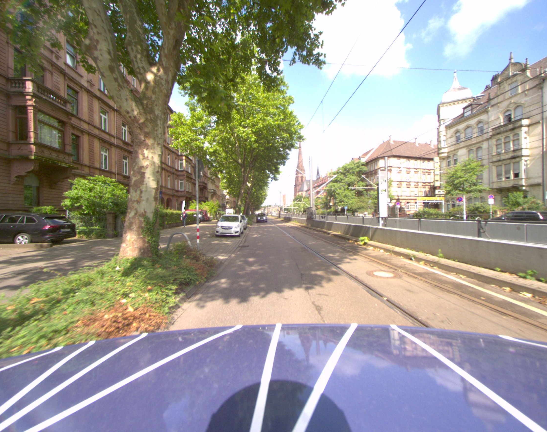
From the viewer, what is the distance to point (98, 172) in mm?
20823

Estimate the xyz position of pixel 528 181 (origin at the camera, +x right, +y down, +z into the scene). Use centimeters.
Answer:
(3024, -408, 2559)

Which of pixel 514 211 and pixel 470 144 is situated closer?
pixel 514 211

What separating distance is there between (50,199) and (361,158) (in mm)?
70589

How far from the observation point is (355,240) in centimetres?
1176

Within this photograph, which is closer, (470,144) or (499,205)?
(499,205)

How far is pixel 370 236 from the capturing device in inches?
401

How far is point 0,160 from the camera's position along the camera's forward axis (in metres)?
12.8

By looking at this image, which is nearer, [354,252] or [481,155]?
[354,252]

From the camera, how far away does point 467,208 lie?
27.2m

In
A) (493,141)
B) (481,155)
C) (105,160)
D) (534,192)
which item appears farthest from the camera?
(481,155)

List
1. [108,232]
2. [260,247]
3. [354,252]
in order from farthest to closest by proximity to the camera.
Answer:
[108,232] → [260,247] → [354,252]

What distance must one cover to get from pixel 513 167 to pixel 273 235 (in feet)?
105

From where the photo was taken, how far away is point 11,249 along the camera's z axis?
31.4ft

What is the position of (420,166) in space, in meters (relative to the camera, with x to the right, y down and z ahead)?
(39.35, -13.18, 58.30)

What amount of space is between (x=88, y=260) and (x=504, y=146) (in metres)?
42.0

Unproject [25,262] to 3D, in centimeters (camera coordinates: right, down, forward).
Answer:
(-816, 152, 763)

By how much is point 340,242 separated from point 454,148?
121 feet

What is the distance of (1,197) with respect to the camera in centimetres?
1291

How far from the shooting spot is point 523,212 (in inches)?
866

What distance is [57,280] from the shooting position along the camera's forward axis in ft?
18.1

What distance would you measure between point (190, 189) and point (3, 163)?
32.0 metres

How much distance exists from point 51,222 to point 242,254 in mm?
9076
